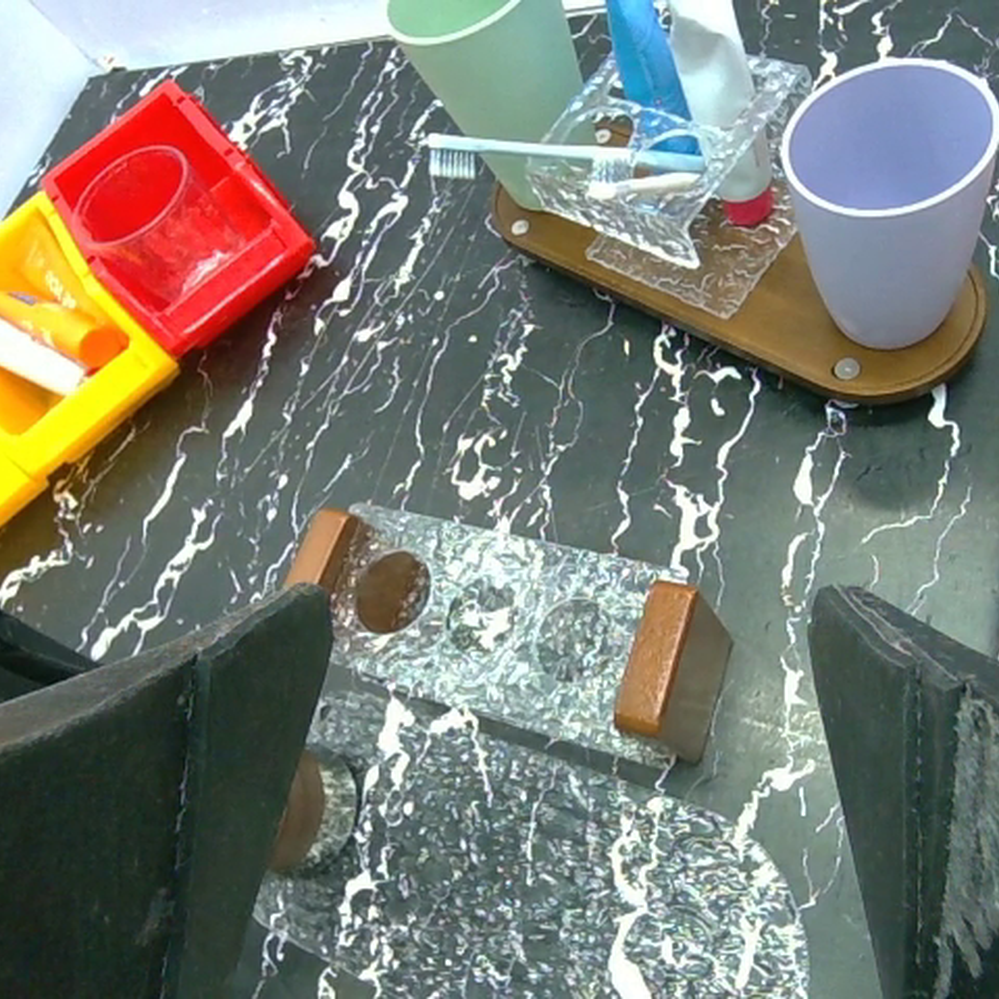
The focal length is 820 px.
If a left-to-right scan line sweeps across the photo, does it pass the gripper before or after the green cup at pixel column 498, row 61?
A. after B. before
Answer:
A. after
To get the lilac cup at pixel column 891, row 146 closer to the gripper, should someone slide it right or left in the camera image?
A. left B. right
Answer:
A. left
Is the wooden tray at pixel column 785, row 331's pixel x-coordinate less than half the image width?
A. yes B. no
Answer:
B. no
If something is placed just left of the blue tube in the picture, is it on the side of the blue tube that faces the lilac cup at pixel column 891, row 146?
A. no B. yes
Answer:
A. no
